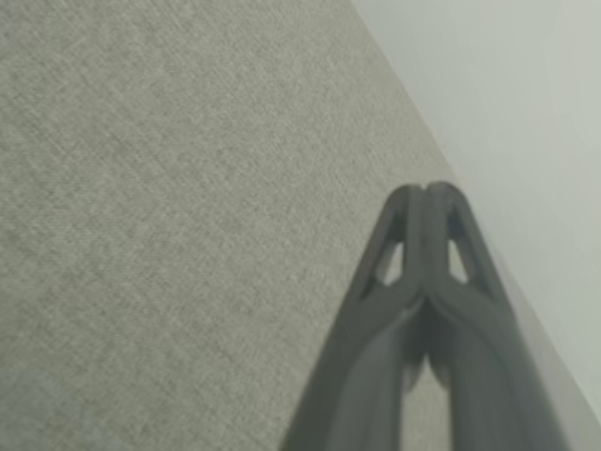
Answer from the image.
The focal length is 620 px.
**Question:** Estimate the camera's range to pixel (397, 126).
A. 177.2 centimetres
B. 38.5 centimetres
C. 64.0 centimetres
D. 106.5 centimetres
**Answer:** B

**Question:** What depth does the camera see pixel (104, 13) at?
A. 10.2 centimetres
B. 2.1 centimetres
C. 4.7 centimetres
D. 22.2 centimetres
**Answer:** D

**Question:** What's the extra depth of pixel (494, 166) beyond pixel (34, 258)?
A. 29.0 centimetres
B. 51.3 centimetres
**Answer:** B

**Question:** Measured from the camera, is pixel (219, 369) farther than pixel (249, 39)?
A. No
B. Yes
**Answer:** A

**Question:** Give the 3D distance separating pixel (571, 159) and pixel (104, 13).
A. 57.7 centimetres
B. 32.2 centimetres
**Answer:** A

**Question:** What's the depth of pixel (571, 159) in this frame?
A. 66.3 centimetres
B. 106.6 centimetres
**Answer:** A

